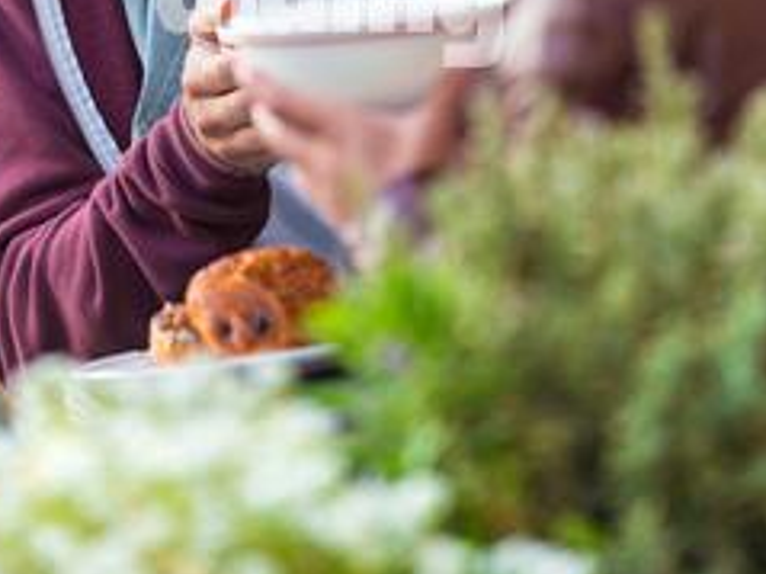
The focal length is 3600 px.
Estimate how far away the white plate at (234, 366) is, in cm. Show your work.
Edges: (78, 369), (336, 362)
Actual size ≈ 15.2 cm
Size in pixels = √((336 - 78)² + (369 - 362)²) = 258 px
Distance from the camera = focal length × actual size / size in pixels = 3600 × 15.2 / 258 = 212.1 cm
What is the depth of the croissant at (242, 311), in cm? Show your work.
Edges: (153, 317), (332, 293)
Actual size ≈ 11.0 cm
Size in pixels = √((332 - 153)² + (317 - 293)²) = 181 px
Distance from the camera = focal length × actual size / size in pixels = 3600 × 11.0 / 181 = 218.8 cm
